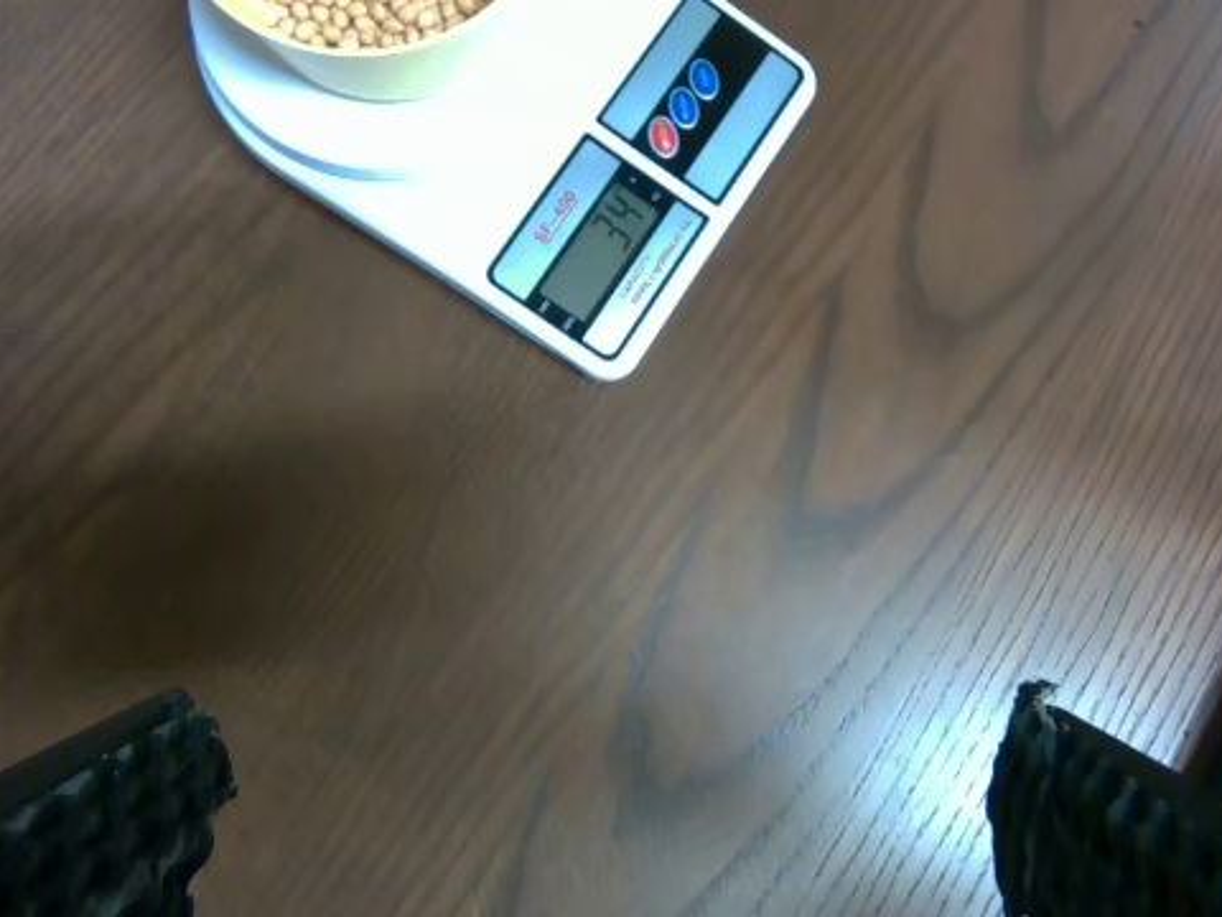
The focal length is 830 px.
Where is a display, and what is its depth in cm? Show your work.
Position in the image: (617, 227)
Endpoints: (562, 306), (638, 195)
Span in pixels = sqrt((638 - 562)^2 + (306 - 195)^2) = 135 px
Real span: about 5.1 cm
Depth = focal length * real span / span in pixels = 830 * 5.1 / 135 = 31.4 cm
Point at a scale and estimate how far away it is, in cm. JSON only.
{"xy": [553, 182], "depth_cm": 30.1}
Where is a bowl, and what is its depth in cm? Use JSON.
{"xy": [380, 75], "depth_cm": 25.1}
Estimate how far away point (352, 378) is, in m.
0.307
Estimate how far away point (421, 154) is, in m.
0.290
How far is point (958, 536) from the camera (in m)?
0.308
